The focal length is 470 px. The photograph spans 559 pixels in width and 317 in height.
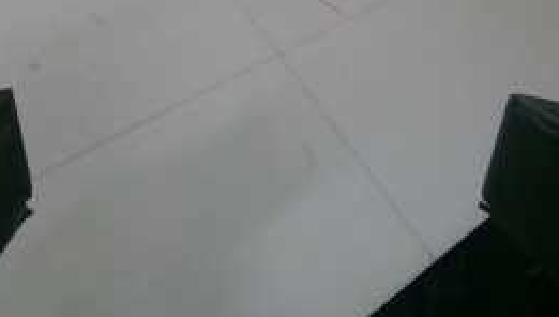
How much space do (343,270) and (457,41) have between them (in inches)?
5.30

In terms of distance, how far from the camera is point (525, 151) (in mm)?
82

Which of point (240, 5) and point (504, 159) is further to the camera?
point (240, 5)

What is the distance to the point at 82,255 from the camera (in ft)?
0.502

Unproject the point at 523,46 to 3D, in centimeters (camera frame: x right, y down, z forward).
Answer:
(12.5, -5.8, 25.4)

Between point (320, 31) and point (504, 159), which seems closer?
point (504, 159)

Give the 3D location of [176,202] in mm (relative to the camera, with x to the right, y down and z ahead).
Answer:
(-38, 16, 170)

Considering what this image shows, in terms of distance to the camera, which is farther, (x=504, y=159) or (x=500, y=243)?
(x=500, y=243)

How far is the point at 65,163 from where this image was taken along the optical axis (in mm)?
163

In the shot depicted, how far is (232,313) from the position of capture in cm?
16.1

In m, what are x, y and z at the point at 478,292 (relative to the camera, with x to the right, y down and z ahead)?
(0.077, 0.052, 0.193)

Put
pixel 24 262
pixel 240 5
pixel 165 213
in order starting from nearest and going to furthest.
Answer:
1. pixel 24 262
2. pixel 165 213
3. pixel 240 5

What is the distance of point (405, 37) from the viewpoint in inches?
9.18

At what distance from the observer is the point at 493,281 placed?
0.196 metres

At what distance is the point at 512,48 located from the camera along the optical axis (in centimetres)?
25.1

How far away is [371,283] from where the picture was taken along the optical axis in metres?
0.181

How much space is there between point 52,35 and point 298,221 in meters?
0.125

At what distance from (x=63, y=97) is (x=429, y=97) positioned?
0.161m

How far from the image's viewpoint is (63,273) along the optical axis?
0.149 meters

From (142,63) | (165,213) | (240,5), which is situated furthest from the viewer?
(240,5)

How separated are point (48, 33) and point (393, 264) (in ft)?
0.545

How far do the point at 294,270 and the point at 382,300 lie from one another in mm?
35
